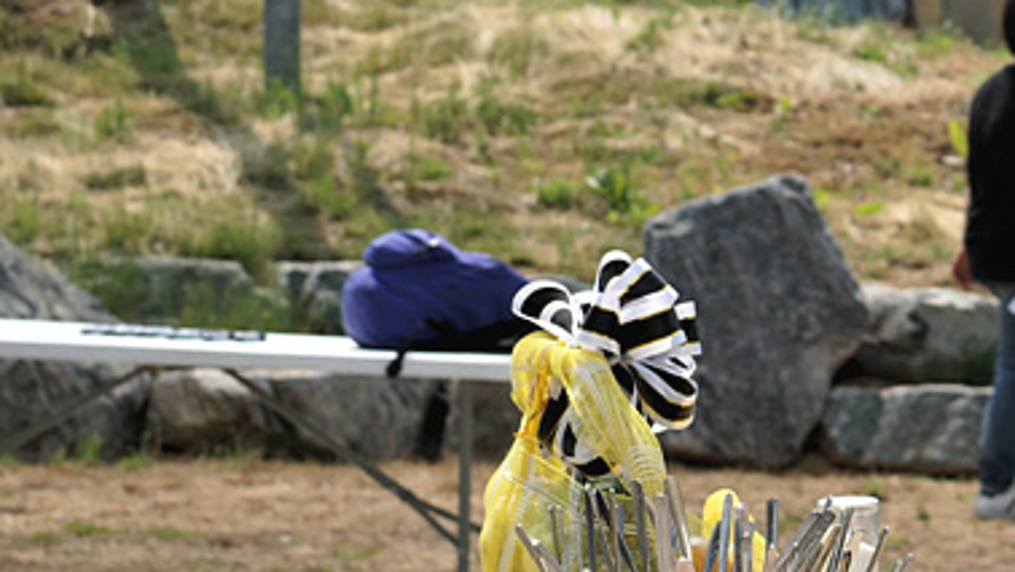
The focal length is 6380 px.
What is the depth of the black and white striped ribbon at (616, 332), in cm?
762.1
